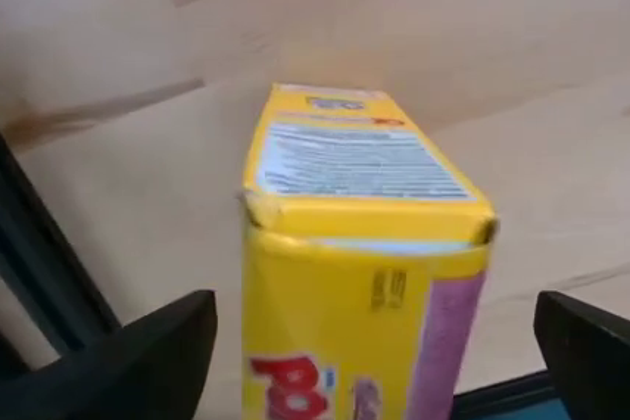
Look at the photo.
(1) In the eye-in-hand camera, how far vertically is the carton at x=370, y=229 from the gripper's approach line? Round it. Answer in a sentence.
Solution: Moving 3cm up aligns it.
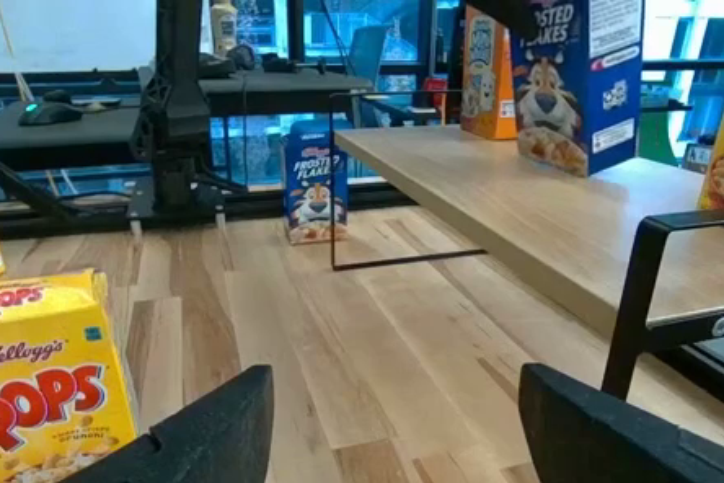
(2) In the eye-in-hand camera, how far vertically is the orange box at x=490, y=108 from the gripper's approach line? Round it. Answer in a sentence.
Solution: Moving 5cm up aligns it.
